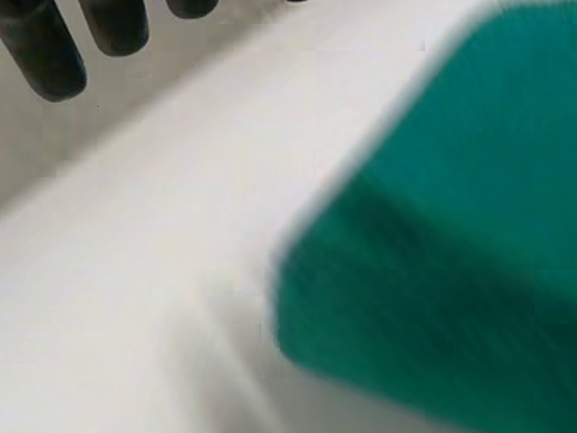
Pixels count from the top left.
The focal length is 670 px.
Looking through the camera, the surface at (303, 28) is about 60.5 centimetres away.
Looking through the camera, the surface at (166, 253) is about 39.0 centimetres away.
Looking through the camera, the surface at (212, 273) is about 34.5 centimetres away.
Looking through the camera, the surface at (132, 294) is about 37.0 centimetres away.
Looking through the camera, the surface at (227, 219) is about 38.6 centimetres away.
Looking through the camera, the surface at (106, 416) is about 28.8 centimetres away.
